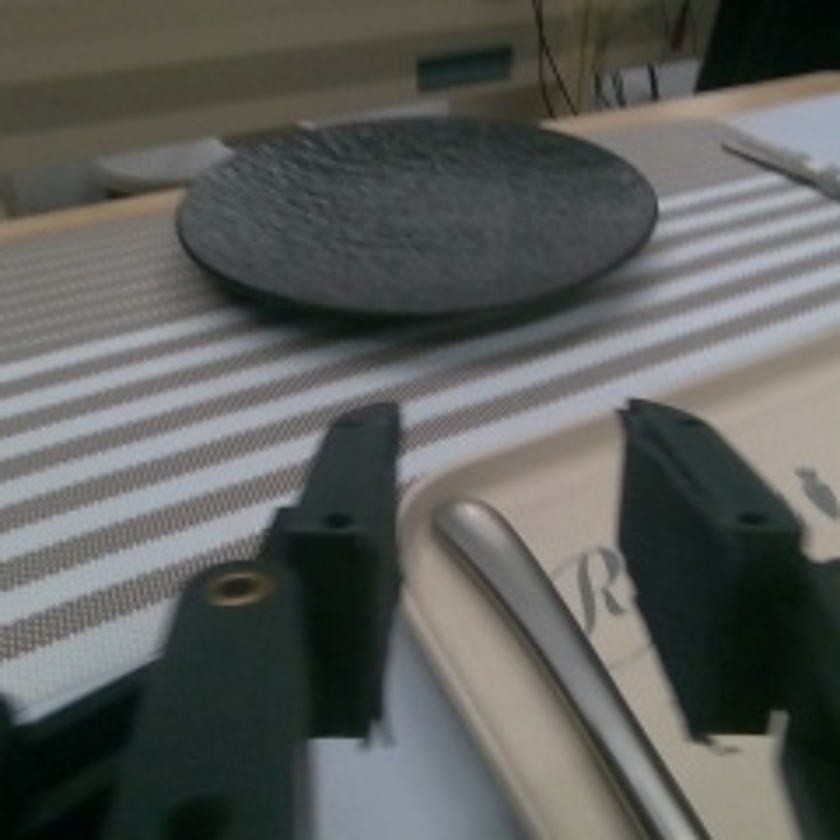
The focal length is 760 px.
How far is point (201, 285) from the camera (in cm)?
31.8
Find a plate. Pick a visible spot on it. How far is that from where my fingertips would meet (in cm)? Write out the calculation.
Where the fingertips would meet: pixel (505, 462), depth ≈ 11.2 cm
Plate: pixel (393, 218), depth ≈ 34.6 cm
Ahead = object depth - fingertip depth = 34.6 - 11.2 = 23.4 cm
Right of the fingertips ≈ -2.8 cm
Down from the fingertips ≈ -9.7 cm
Straight-line distance = √(ahead² + right² + down²) = √(23.4² + (-2.8)² + (-9.7)²) = 25.5 cm
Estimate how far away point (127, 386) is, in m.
0.261
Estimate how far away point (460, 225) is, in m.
0.340
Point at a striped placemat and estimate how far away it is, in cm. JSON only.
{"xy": [117, 404], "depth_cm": 25.2}
